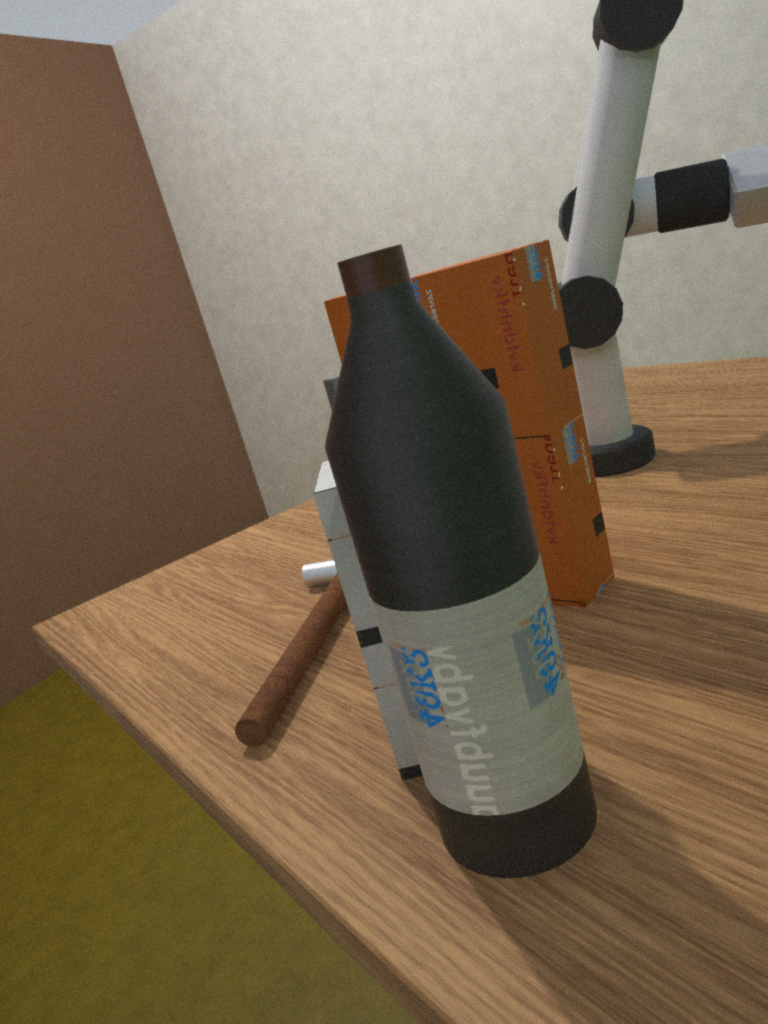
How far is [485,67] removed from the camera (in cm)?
279.6

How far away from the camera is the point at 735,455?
884 millimetres

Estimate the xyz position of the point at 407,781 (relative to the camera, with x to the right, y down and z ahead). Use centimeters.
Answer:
(1.5, 17.1, 48.6)

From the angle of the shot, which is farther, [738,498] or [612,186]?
[612,186]

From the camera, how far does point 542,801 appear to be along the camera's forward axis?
14.86 inches

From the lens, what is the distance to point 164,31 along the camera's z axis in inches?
134.96

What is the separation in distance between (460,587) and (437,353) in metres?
0.103

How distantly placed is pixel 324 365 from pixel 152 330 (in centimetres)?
85.3

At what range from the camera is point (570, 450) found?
61.6 centimetres

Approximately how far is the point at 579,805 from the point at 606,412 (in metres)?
0.623

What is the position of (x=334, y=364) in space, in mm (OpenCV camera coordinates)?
(-237, -706, 3661)

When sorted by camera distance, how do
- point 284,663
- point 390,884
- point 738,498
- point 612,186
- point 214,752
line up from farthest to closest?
point 612,186 > point 738,498 > point 284,663 > point 214,752 > point 390,884

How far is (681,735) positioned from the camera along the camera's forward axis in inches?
18.00

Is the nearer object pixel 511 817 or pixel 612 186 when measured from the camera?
pixel 511 817

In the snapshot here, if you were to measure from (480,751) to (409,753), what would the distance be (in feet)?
0.405

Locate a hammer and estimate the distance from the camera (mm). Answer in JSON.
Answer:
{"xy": [294, 656], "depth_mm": 643}

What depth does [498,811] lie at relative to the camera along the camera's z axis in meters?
0.377

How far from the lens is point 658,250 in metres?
2.738
